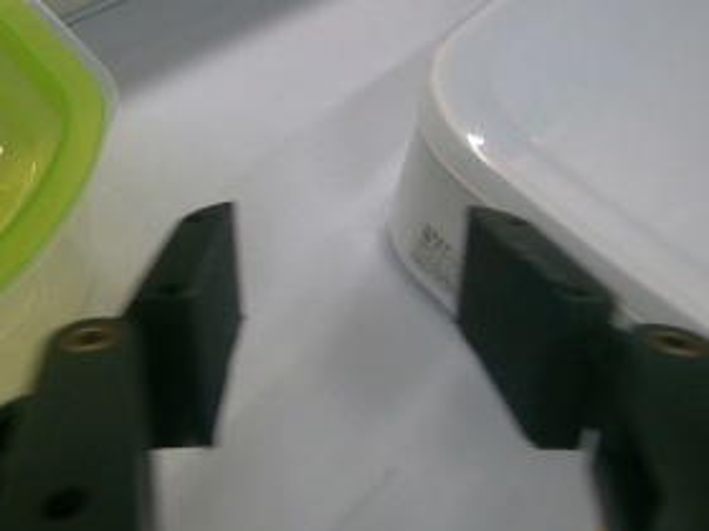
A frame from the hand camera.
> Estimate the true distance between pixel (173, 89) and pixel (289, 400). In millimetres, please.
roughly 121 millimetres
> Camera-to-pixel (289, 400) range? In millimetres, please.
roughly 147 millimetres
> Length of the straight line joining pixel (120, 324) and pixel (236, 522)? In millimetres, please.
roughly 73 millimetres
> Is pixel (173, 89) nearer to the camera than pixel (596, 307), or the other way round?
pixel (596, 307)
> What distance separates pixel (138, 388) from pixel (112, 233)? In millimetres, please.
roughly 107 millimetres
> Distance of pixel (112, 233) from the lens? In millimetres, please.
roughly 162 millimetres
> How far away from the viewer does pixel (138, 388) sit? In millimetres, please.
roughly 69 millimetres
